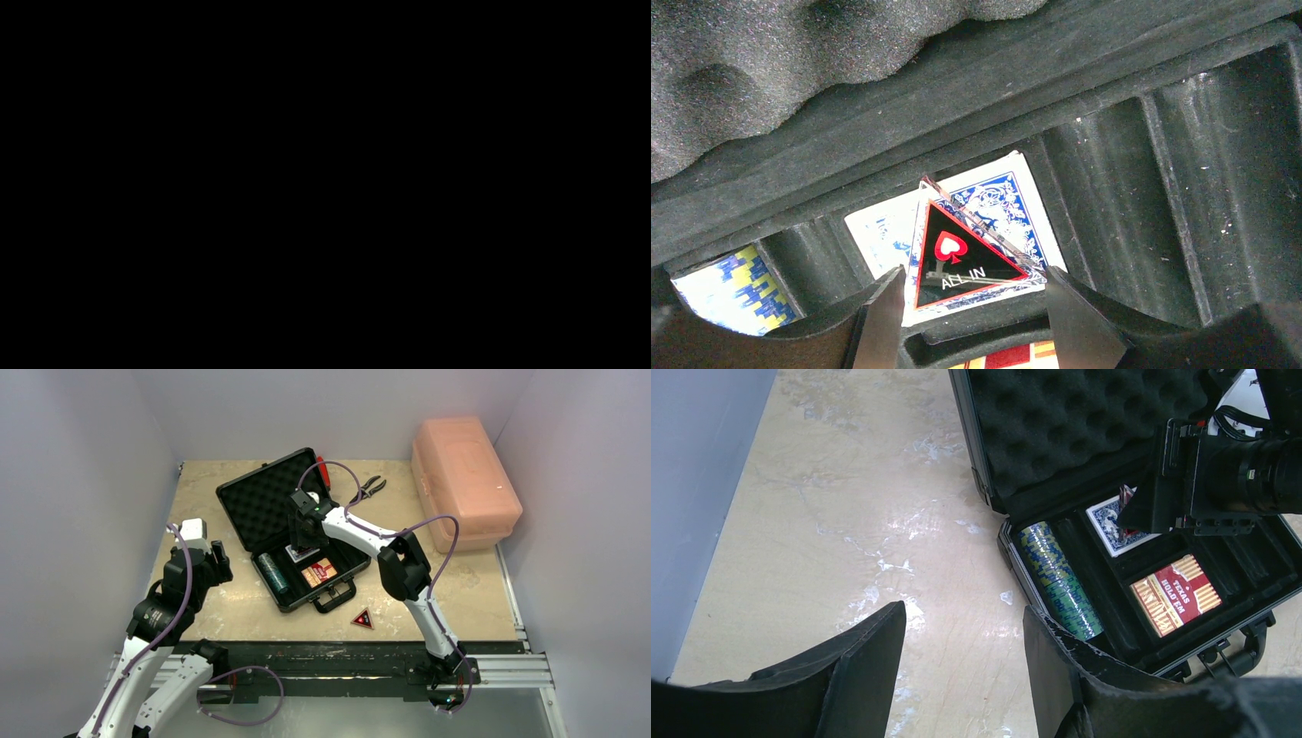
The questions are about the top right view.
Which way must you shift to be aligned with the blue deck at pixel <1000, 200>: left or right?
right
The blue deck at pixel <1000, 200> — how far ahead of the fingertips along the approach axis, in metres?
0.020 m
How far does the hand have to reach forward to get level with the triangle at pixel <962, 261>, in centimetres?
0.7 cm
